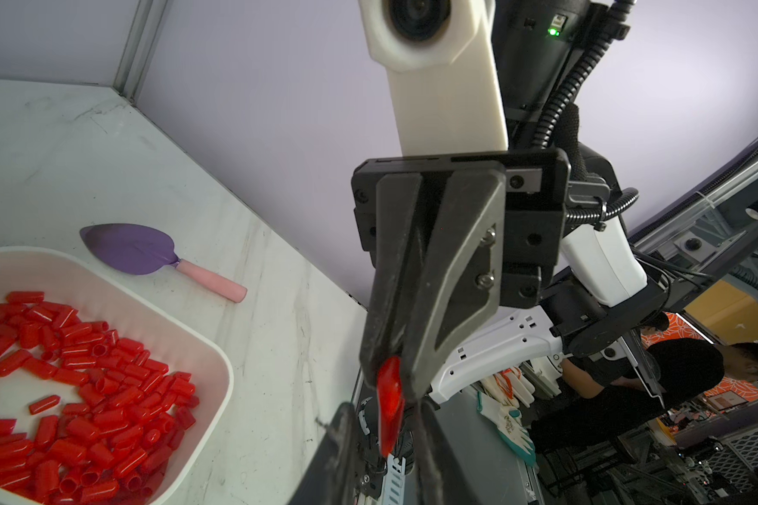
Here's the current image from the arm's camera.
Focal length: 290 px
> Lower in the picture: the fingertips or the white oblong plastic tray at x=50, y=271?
the fingertips
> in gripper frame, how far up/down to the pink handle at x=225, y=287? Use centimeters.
15.8 cm down
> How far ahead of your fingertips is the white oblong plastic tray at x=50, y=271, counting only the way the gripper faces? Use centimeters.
19.3 cm
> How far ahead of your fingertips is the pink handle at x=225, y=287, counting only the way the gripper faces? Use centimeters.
31.8 cm
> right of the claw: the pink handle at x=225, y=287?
no
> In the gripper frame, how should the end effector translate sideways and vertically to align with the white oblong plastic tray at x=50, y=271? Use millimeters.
344 mm left, 59 mm down
